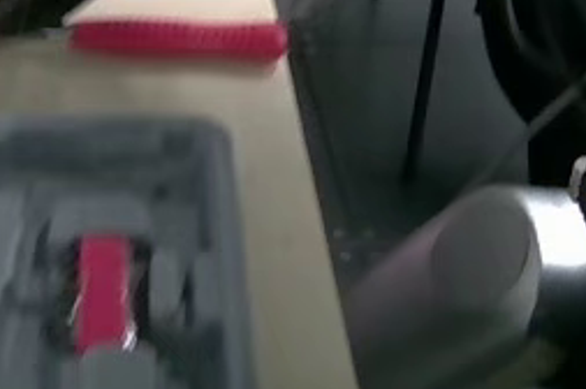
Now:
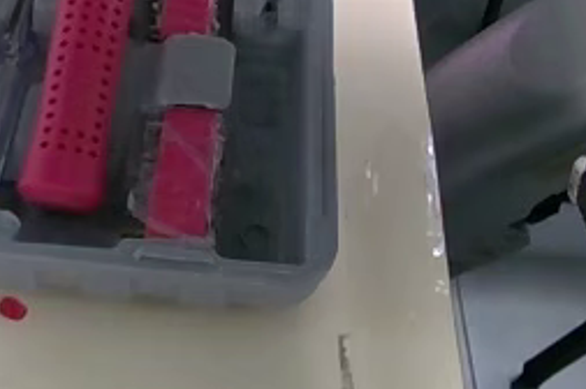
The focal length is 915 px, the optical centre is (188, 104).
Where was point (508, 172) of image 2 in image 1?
[447, 387]
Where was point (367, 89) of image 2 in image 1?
[292, 373]
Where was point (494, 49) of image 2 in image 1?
[416, 262]
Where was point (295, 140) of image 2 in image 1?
out of view
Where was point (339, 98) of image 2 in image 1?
out of view
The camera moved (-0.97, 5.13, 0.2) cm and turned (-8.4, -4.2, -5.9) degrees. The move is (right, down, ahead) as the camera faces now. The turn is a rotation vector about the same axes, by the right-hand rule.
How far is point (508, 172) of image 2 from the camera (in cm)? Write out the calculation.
In image 1: (447, 387)
Lens distortion: small
Without the rotation = (447, 387) rotated by (8.4, 4.2, 5.9) degrees = (487, 278)
Shift in y = 278 − 172 = 106 px
Pixels from centre = 278 − 104 = 174 px
Depth = (focal length × move down − pixels from centre × move ahead) ÷ shift = (915 × 5.13 − 174 × 0.2) ÷ 106 = (4693.95 − 34.8) ÷ 106 = 4659.15 ÷ 106 = 44.0 cm
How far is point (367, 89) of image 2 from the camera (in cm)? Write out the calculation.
In image 1: (292, 373)
Lens distortion: small
Without the rotation = (292, 373) rotated by (8.4, 4.2, 5.9) degrees = (335, 247)
Shift in y = 247 − 89 = 158 px
Pixels from centre = 247 − 104 = 143 px
Depth = (focal length × move down − pixels from centre × move ahead) ÷ shift = (915 × 5.13 − 143 × 0.2) ÷ 158 = (4693.95 − 28.6) ÷ 158 = 4665.35 ÷ 158 = 29.5 cm
